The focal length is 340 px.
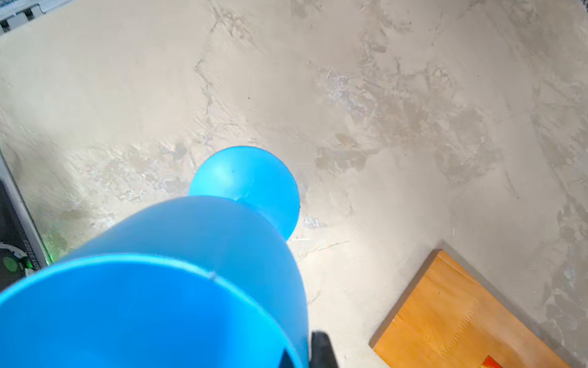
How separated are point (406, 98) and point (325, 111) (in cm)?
10.1

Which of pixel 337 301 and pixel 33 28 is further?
pixel 33 28

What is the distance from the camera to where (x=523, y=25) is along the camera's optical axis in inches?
16.99

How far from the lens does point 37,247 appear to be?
0.370m

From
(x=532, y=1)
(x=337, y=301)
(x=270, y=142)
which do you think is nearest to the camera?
(x=337, y=301)

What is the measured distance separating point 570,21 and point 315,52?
0.350 m

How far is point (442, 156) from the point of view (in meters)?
0.399

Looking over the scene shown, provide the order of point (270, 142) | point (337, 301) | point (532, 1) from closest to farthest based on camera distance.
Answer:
point (337, 301) < point (270, 142) < point (532, 1)

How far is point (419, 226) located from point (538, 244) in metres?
0.141

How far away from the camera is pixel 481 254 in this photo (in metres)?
0.383

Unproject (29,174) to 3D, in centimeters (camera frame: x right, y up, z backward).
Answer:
(-28.2, 1.1, -38.1)

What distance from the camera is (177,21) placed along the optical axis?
41.5 centimetres

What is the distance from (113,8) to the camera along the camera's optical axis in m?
0.415

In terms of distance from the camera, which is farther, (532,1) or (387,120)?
(532,1)

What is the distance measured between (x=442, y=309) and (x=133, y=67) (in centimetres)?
42.3

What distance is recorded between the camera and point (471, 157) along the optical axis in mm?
400

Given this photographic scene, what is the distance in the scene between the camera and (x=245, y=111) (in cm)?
39.9

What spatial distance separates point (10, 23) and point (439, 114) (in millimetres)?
534

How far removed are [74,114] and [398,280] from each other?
39.8cm

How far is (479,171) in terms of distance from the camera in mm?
398

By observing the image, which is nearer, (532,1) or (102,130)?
(102,130)

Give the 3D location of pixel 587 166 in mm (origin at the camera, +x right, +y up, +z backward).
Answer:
(358, 21, -404)

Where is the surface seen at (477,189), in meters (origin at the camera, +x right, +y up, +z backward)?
(0.216, -0.005, -0.395)
